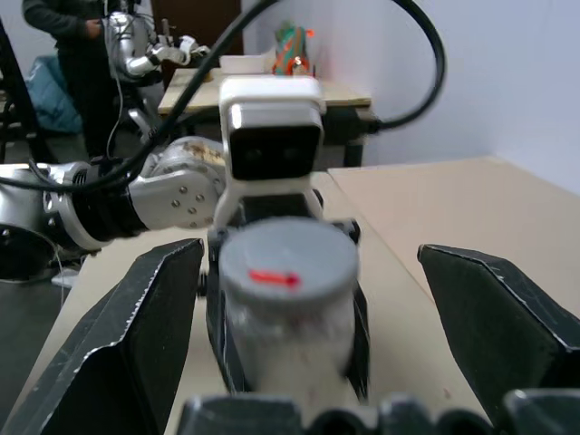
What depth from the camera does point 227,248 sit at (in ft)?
0.372

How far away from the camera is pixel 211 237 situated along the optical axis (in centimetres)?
16.3

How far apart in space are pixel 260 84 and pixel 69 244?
18.4 centimetres

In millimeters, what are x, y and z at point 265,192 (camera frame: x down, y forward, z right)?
(-12, 181, -10)

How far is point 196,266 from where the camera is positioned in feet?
0.311

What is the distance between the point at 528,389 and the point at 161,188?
0.214 metres

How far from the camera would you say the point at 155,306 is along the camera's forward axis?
0.068 meters

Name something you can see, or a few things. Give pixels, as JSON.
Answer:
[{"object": "person", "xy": [63, 54]}]

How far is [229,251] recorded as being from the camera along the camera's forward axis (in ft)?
0.363

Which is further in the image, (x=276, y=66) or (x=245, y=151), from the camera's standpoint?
(x=276, y=66)

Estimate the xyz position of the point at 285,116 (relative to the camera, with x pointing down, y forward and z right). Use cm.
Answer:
(-4.1, 14.7, 0.0)

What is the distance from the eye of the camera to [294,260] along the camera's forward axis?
0.104m

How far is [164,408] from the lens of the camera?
7.1 cm

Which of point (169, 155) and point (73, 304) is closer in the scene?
point (169, 155)

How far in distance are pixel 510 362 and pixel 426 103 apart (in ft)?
0.451

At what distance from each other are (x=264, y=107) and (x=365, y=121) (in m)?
0.050

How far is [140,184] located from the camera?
0.759ft

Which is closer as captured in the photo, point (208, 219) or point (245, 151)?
point (245, 151)
